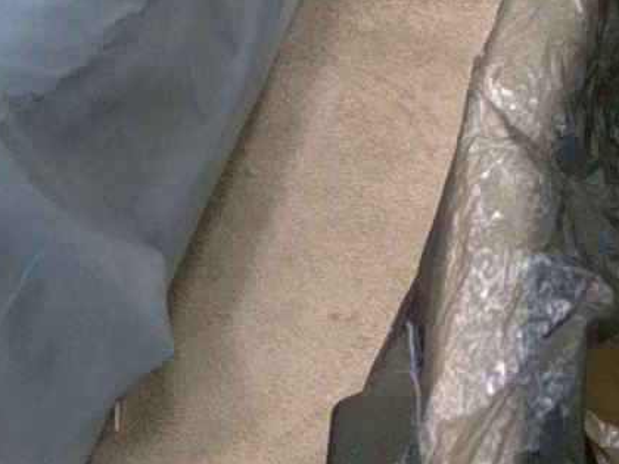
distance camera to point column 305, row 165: 805 mm.
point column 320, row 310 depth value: 669 mm.
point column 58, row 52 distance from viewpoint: 456 mm.
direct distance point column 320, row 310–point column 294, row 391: 74 mm.
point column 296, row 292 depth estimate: 690 mm.
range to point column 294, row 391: 618 mm.
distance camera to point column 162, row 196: 553 mm.
